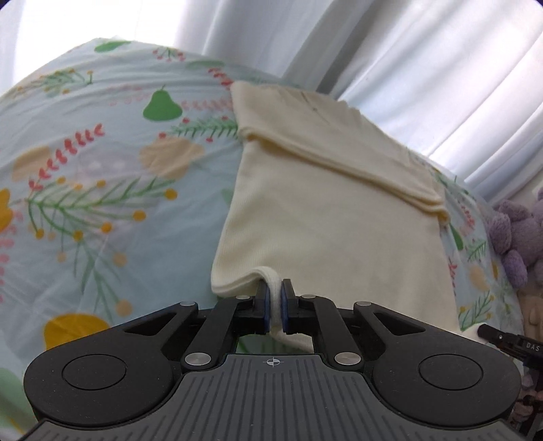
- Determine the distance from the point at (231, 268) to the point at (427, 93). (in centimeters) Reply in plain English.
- Going straight from the point at (231, 268) to the point at (427, 93) covers 61.8 cm.
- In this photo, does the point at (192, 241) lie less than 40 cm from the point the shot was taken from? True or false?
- True.
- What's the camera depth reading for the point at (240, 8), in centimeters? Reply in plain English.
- Along the camera's viewing axis, the point at (240, 8) is 36.5 cm out.
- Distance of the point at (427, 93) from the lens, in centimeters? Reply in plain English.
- Relative to the camera, the point at (427, 93) sits at a depth of 48.3 cm.
